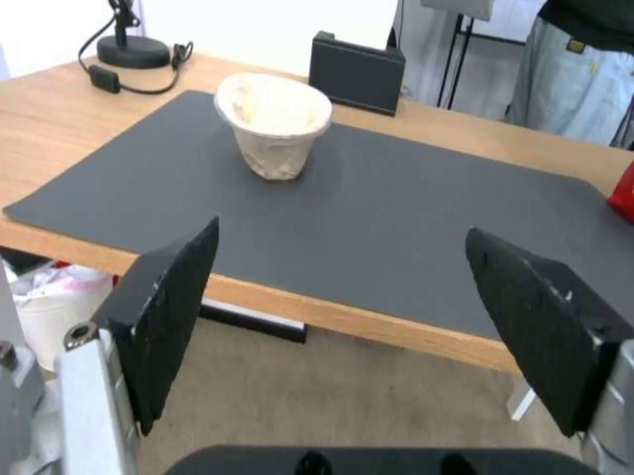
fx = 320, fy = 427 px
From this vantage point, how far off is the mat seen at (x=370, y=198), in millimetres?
The depth is 457 mm.

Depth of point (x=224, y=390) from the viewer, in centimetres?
It's 127.3 cm away.

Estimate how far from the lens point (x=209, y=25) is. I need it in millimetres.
Close to 863 mm.

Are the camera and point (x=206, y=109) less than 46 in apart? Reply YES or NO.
YES

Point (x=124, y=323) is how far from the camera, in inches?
That's 3.0 in.

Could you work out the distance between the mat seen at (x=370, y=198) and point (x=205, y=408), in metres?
Around 1.041 m.

